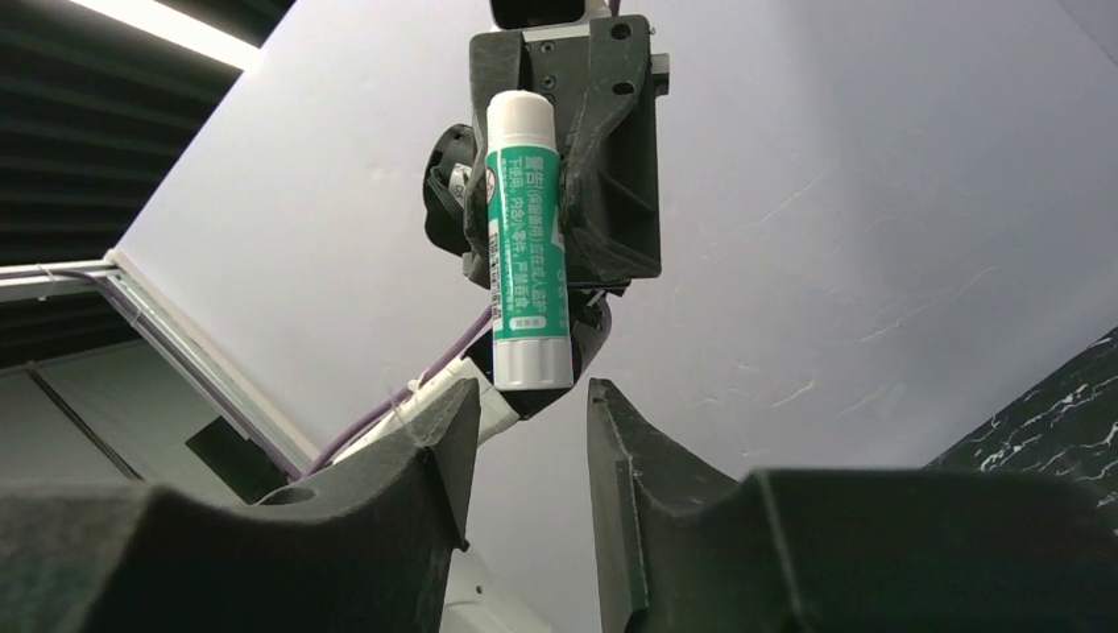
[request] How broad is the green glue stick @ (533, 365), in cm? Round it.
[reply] Best guess: 2 cm.
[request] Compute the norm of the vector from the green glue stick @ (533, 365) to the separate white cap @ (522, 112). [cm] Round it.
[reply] About 6 cm, straight-line.
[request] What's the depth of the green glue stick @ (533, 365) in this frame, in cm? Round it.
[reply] Depth: 14 cm.
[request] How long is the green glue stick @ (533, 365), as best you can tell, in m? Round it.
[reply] It's 0.07 m long.
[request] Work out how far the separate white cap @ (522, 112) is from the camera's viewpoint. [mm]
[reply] It's about 143 mm away.
